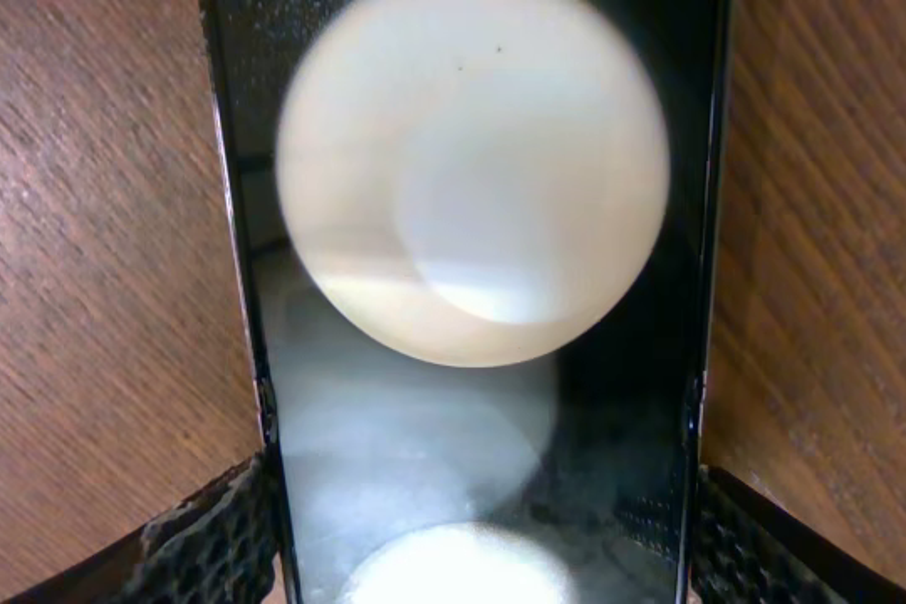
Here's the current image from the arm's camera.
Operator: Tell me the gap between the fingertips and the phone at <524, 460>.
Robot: Straight-line range from the fingertips to the phone at <524, 460>: 1.0cm.
